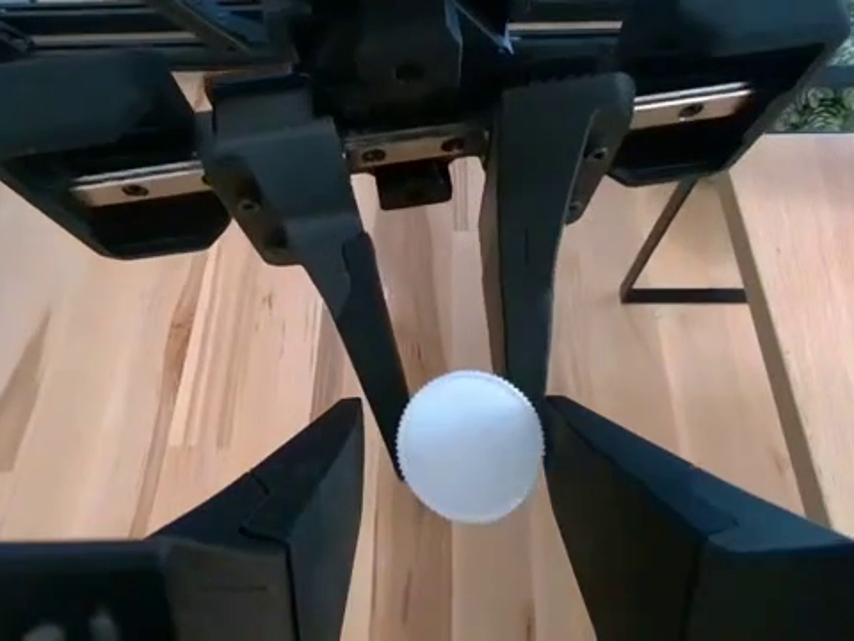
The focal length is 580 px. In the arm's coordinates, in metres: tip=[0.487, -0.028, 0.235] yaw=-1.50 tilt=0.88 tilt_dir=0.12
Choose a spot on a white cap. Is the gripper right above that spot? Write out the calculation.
White cap: at (468, 442)
Where the gripper would land: (460, 418)
Offset right in the image ≈ 0.001 m
Offset up in the image ≈ -0.006 m
Image right, in the arm's axes = (cos(yaw), sin(yaw)) = (cos(-1.50), sin(-1.50)) = (0.071, -0.997)
Image up, in the arm's axes = (-sin(yaw), cos(yaw)) = (0.997, 0.071)
Move = offset right × image right + offset up × image up = 0.001 × (0.071, -0.997) + (-0.006) × (0.997, 0.071) = (-0.006, -0.001) m
New position = tip + move = (0.487, -0.028) + (-0.006, -0.001) = (0.481, -0.029) m
Length of the move = √((-0.006)² + (-0.001)²) = 0.006 m
Lined up (within 0.02 m)? 0.006 < 0.02, so yes
